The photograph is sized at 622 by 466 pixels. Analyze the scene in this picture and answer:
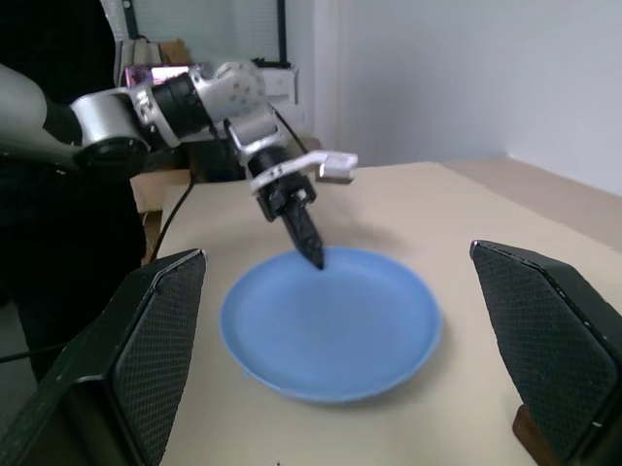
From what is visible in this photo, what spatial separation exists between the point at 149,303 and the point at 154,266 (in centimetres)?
1.3

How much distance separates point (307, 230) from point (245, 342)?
0.143m

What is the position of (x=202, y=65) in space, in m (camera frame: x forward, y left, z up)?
(0.384, 0.104, 0.172)

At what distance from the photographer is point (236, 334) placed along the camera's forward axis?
339mm

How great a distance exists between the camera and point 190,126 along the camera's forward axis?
0.388 meters

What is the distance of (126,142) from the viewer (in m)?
0.353

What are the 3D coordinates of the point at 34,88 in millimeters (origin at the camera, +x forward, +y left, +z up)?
(309, 223, 121)

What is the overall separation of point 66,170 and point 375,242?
1.194 ft

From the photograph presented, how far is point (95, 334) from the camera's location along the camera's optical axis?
0.062 m

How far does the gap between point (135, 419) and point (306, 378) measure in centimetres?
24.8

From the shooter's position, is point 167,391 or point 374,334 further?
point 374,334

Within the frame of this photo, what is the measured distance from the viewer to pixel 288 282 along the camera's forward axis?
0.418 meters

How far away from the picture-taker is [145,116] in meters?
0.370

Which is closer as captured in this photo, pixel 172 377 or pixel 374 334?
pixel 172 377

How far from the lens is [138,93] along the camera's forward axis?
37.3cm

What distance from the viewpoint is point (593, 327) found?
6.0 centimetres

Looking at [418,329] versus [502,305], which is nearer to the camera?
[502,305]

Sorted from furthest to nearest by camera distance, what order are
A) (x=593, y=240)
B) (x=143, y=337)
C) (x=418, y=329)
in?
(x=593, y=240), (x=418, y=329), (x=143, y=337)

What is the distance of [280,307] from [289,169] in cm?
14.5

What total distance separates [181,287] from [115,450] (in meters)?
0.031

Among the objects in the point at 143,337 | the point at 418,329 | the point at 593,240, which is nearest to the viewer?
the point at 143,337

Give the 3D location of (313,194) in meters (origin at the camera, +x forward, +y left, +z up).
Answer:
(0.424, -0.010, 0.044)

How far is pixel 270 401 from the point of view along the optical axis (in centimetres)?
28.5
